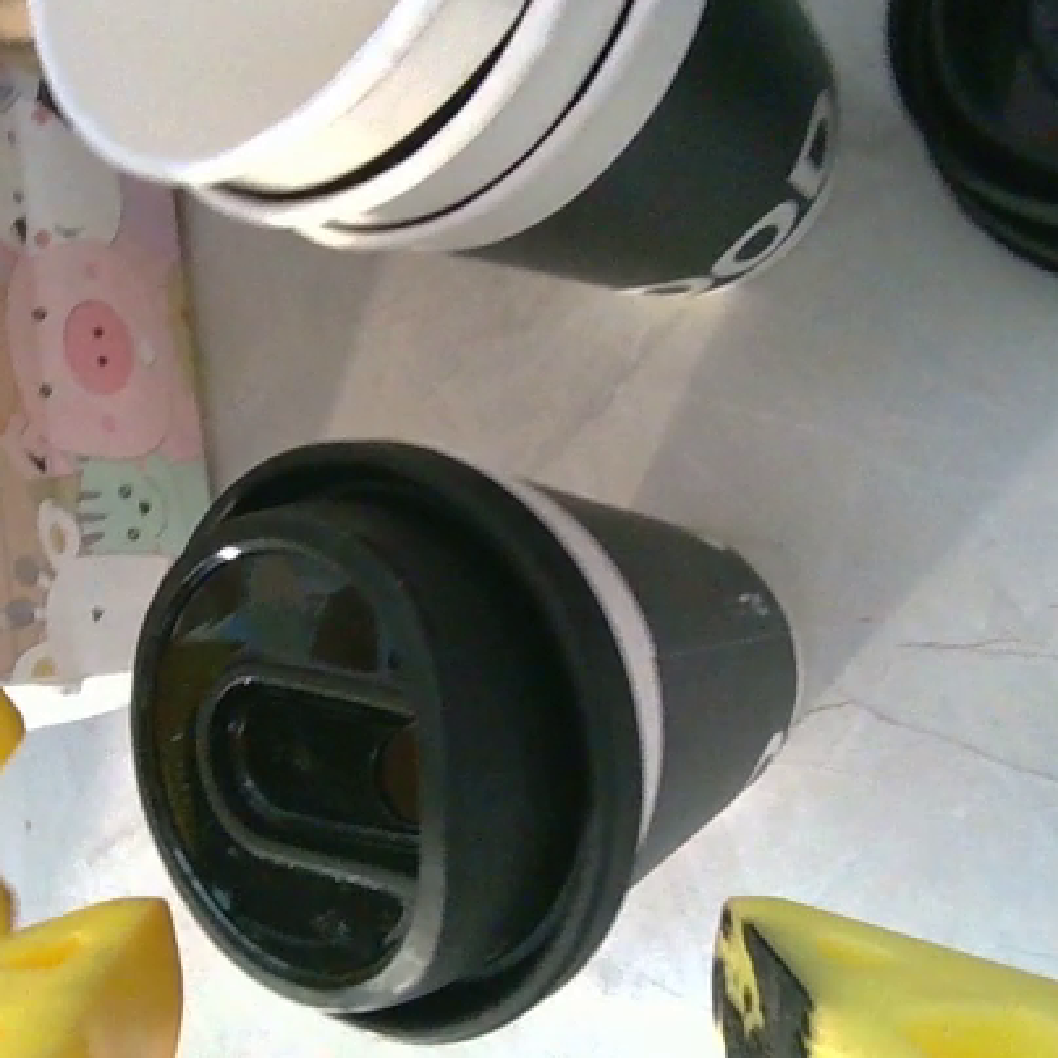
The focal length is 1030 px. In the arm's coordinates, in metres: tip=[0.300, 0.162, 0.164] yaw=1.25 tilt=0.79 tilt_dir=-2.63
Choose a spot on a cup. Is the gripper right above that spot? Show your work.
Cup: at (441, 731)
Spot straight below the gripper: (881, 750)
Error right in the picture ≈ -0.019 m
Error up in the picture ≈ 0.016 m
Picture right, in the arm's axes = (cos(yaw), sin(yaw)) = (cos(1.25), sin(1.25)) = (0.315, 0.949)
Picture up, in the arm's axes = (-sin(yaw), cos(yaw)) = (-0.949, 0.315)
Move = error right × picture right + error up × picture up = -0.019 × (0.315, 0.949) + 0.016 × (-0.949, 0.315) = (-0.021, -0.013) m
Target = tip + move = (0.300, 0.162) + (-0.021, -0.013) = (0.279, 0.149) m
Distance to move = √((-0.021)² + (-0.013)²) = 0.025 m
Lined up (within 0.02 m)? 0.025 ≥ 0.02, so no
